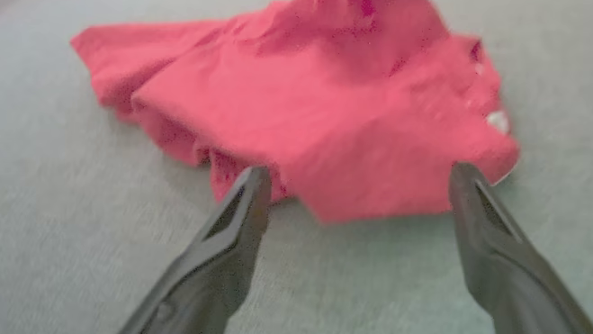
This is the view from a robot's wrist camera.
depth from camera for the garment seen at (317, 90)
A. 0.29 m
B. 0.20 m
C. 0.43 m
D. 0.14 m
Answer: B.
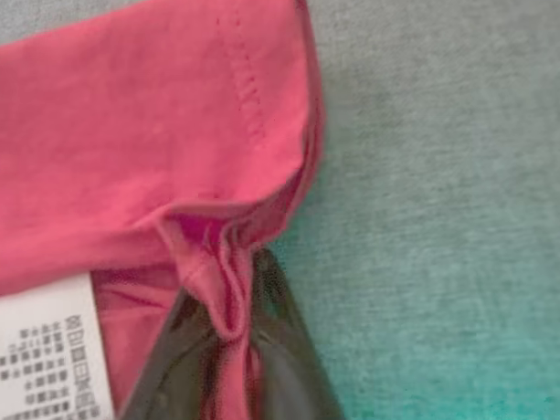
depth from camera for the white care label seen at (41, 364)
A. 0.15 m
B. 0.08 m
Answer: B.
